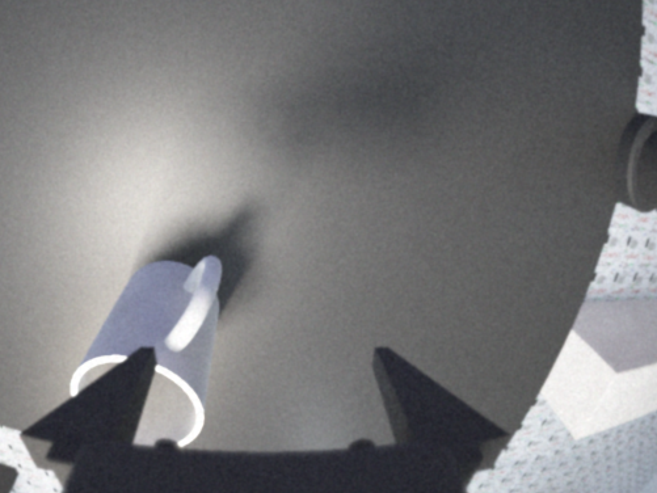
[request] What's the range from the camera to the mug at (151,327)?
[reply] 18.5 cm
[request] Distance between the mug at (151,327) and the spot at (487,210) please
[reply] 23.9 cm
[request] Can you estimate how far the spot at (542,105) is from the spot at (399,236)?
[reply] 14.9 cm
[request] From where this photo was taken, how far away is the spot at (269,122)?
[reply] 23.1 cm
[request] How far off is the spot at (564,49) from the spot at (396,214)?
[reply] 18.8 cm
[request] In three-dimensional space, how far apart are the spot at (563,178) and the spot at (269,122)?
[reply] 23.6 cm
[request] Between the spot at (563,178) and the spot at (564,49), which is nearer the lens?
[reply] the spot at (564,49)
